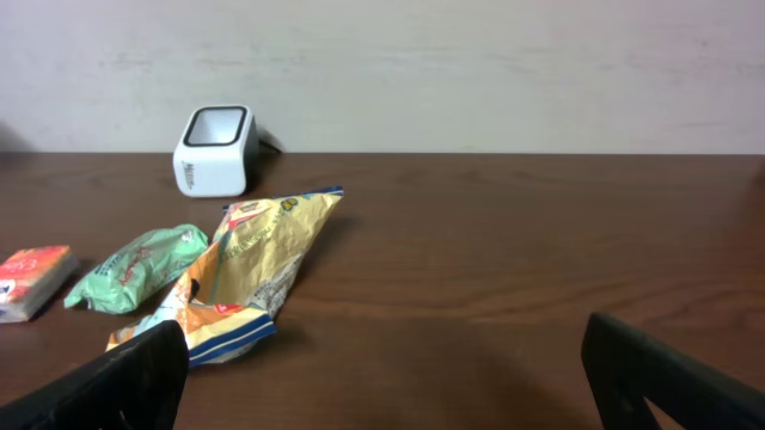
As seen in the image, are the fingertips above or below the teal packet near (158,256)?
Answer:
Below
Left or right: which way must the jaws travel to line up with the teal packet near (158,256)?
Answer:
left
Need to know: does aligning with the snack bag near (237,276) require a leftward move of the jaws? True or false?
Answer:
True
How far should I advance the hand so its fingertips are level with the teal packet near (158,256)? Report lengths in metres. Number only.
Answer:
0.227
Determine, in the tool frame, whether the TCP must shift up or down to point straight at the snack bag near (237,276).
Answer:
down
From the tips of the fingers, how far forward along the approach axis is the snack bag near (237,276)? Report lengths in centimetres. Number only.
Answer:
20.0
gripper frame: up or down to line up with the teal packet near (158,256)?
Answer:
down
